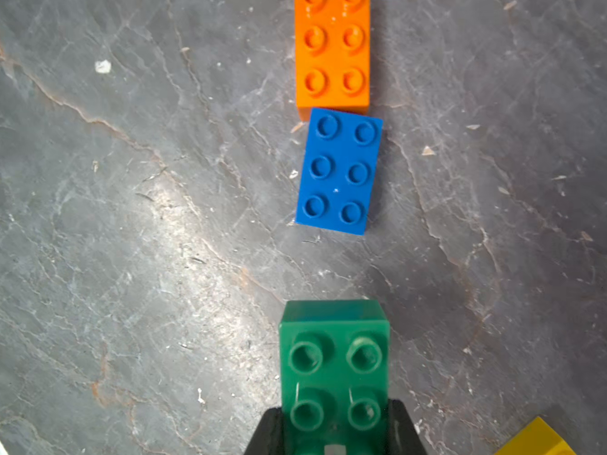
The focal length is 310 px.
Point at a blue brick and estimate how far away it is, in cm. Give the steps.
Position in the image: (338, 171)
Edge pixels: (302, 165), (374, 177)
Size in pixels = sqrt((374 - 302)^2 + (177 - 165)^2) = 73 px
Actual size: about 3.2 cm
Distance from the camera = focal length * actual size / size in pixels = 310 * 3.2 / 73 = 13.6 cm
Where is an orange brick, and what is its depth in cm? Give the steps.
Position in the image: (332, 20)
Edge pixels: (295, 58), (369, 58)
Size in pixels = 369 - 295 = 74 px
Actual size: about 3.2 cm
Distance from the camera = focal length * actual size / size in pixels = 310 * 3.2 / 74 = 13.4 cm
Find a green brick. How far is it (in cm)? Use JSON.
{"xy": [332, 333], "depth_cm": 8.6}
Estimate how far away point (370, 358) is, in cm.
8.6
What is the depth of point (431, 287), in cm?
15.8
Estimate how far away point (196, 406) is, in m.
0.167
